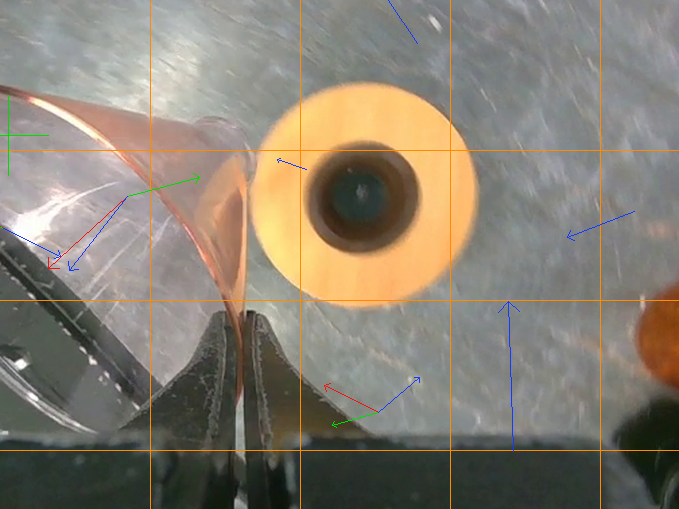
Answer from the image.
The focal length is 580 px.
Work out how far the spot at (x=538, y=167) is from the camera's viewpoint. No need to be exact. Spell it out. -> Forty-seven centimetres
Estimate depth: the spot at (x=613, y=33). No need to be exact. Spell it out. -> Forty-five centimetres
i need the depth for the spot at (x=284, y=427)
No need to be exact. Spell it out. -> Eight centimetres
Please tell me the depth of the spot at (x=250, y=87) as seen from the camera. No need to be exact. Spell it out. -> Forty-four centimetres
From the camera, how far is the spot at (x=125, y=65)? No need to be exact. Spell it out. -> Forty-four centimetres
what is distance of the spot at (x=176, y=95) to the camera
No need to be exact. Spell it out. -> Forty-four centimetres
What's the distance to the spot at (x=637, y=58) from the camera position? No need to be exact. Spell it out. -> Forty-six centimetres
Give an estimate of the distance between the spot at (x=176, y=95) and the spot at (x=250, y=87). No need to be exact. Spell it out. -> Six centimetres
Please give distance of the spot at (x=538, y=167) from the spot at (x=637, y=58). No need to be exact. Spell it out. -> Ten centimetres
